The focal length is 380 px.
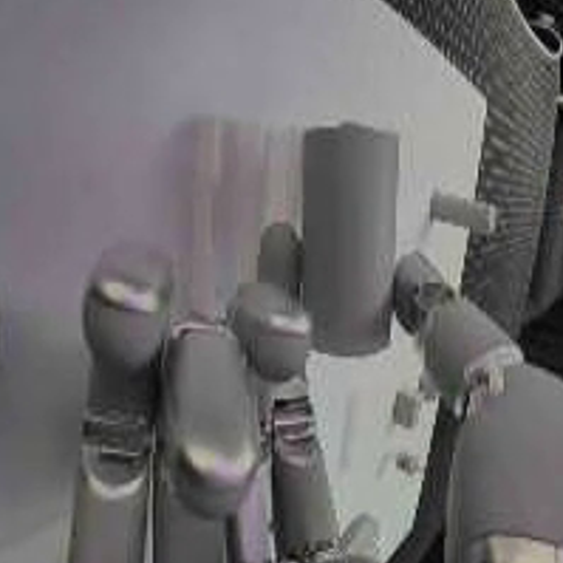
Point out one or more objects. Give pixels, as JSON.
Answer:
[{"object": "upright cylinder", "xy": [352, 236]}]

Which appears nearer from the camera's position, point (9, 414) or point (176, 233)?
point (9, 414)

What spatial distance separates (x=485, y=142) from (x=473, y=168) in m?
0.036

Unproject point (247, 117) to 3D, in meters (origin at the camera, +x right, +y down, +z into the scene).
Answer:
(-0.013, -0.048, 0.137)

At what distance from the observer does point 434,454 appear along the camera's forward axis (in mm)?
385

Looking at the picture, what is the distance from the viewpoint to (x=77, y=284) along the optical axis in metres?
0.107

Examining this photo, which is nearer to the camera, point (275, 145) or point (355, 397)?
point (275, 145)

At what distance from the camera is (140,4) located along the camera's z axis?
103mm

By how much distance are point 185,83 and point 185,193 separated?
2.9cm

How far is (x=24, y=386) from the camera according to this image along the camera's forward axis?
0.099 m

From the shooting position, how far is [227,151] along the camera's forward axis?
13.4cm

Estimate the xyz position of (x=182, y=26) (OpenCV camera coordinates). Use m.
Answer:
(-0.033, -0.066, 0.113)

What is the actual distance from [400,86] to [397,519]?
316 mm

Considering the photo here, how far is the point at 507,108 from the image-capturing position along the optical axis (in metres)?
0.344

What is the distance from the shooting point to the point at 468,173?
0.287 meters

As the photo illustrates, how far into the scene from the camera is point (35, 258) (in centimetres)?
9.7

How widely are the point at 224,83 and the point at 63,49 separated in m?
0.055

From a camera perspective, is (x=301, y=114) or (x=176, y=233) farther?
(x=301, y=114)
